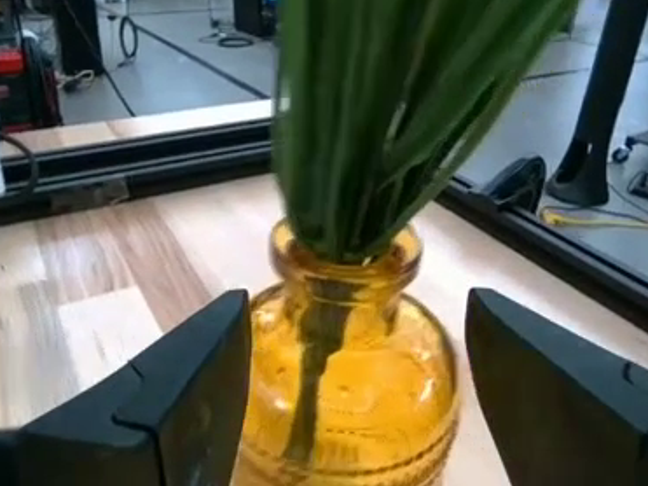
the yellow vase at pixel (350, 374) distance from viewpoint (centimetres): 11.4
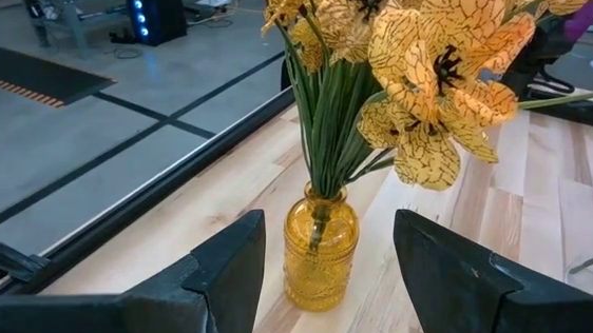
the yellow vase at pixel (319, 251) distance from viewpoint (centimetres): 26.8
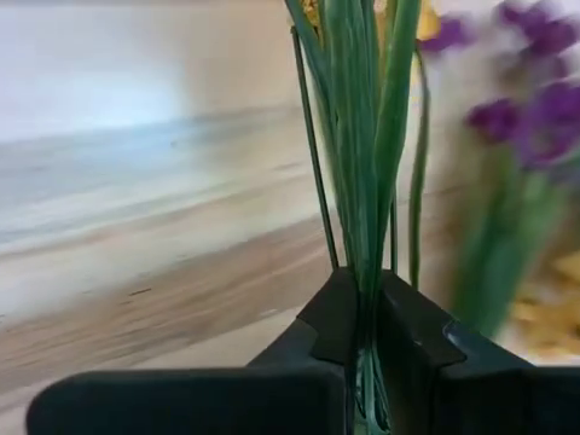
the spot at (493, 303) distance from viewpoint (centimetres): 19.9
